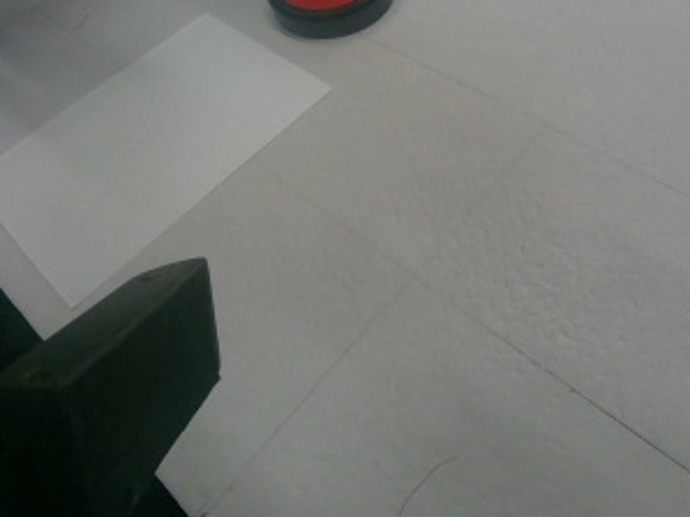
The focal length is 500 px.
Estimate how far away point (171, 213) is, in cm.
21.6
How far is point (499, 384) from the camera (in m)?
0.17
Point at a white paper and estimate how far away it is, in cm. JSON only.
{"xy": [109, 171], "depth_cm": 23.2}
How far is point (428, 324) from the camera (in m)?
0.18
